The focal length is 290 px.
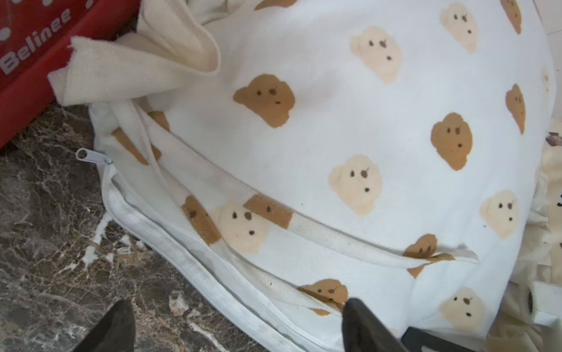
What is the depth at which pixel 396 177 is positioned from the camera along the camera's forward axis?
19.7cm

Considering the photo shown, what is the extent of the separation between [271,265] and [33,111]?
0.160m

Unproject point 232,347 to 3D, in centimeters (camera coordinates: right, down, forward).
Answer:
(-3.8, 11.8, 22.7)

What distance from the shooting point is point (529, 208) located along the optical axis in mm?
298

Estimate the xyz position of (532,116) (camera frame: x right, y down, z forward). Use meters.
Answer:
(0.208, -0.049, 0.279)

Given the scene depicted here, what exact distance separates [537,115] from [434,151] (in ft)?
0.487

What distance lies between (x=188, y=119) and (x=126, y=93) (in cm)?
3.5

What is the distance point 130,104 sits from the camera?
15.1cm

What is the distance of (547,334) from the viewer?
281 millimetres

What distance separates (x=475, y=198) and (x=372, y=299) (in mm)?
105

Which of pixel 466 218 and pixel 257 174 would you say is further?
pixel 466 218

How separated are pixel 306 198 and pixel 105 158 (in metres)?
0.124

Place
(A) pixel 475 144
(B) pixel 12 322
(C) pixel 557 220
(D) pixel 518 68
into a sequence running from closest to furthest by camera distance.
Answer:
(B) pixel 12 322, (A) pixel 475 144, (D) pixel 518 68, (C) pixel 557 220

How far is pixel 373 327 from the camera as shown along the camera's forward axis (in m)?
0.088

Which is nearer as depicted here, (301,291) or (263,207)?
(263,207)

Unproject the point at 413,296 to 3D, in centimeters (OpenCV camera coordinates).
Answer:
(9.0, 7.8, 23.1)

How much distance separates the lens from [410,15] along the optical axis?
0.203 metres

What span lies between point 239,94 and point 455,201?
0.166 meters

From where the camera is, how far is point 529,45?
0.281m

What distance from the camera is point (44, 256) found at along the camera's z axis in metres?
0.161

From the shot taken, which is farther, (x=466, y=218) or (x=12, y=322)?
(x=466, y=218)

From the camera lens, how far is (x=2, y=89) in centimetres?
12.1

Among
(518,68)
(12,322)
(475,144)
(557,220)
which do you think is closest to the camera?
(12,322)
